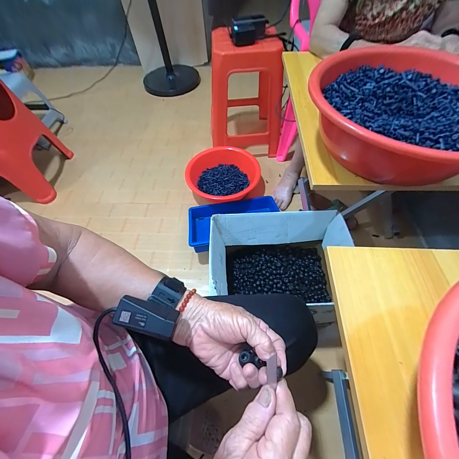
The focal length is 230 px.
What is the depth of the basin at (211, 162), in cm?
105.5
